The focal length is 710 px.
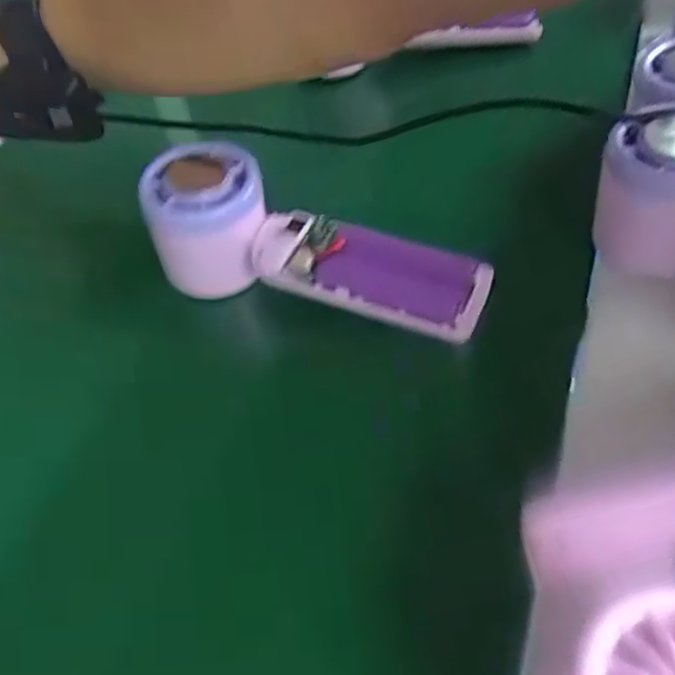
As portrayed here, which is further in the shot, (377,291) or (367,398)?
(367,398)

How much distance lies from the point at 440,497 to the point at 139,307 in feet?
0.844

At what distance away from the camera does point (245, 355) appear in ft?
1.527

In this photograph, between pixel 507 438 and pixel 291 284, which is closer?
pixel 291 284

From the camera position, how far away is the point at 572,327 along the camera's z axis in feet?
1.522

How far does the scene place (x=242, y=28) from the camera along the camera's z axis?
0.390 meters

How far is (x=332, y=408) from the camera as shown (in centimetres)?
49.8

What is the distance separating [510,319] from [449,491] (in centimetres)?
14.7

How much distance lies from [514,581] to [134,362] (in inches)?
12.74

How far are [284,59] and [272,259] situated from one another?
164mm

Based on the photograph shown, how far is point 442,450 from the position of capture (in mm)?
514

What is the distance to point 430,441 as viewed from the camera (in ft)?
1.678

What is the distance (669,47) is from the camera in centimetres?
33.5

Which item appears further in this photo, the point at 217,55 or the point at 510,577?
the point at 510,577

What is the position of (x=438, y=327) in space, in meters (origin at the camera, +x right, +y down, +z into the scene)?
(0.043, -0.004, 0.302)

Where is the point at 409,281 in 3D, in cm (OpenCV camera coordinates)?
(3.2, -2.5, 31.0)

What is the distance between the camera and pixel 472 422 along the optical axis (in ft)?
1.646

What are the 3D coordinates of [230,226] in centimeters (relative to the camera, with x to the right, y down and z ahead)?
(-4.9, -5.1, 32.2)

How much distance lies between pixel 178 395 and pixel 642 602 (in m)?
0.364

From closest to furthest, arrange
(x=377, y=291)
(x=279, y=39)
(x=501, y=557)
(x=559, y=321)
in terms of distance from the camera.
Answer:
1. (x=377, y=291)
2. (x=279, y=39)
3. (x=559, y=321)
4. (x=501, y=557)

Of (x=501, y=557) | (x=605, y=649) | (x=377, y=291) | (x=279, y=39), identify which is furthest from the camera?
(x=501, y=557)

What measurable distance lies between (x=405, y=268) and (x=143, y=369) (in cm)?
23.7

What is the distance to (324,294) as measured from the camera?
1.043 feet
